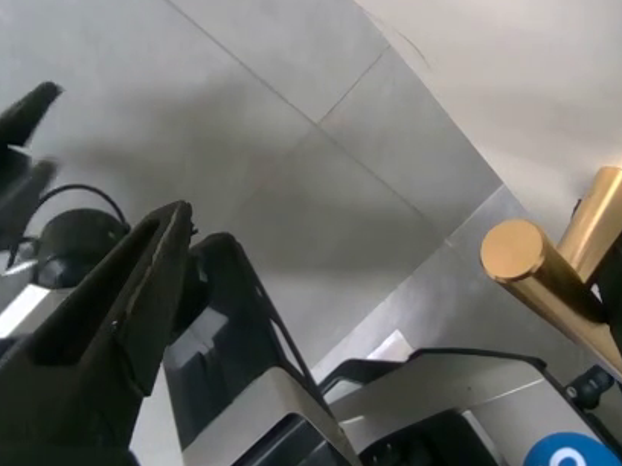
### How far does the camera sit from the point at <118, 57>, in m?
Its depth is about 0.538 m.

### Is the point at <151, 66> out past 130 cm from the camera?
No.

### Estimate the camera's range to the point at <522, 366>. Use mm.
The point at <522, 366> sits about 528 mm away.

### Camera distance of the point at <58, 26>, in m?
Somewhere near 0.507 m.

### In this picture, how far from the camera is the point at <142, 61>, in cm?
Around 54.8 cm.

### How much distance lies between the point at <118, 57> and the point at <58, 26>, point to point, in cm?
roughly 5.8 cm

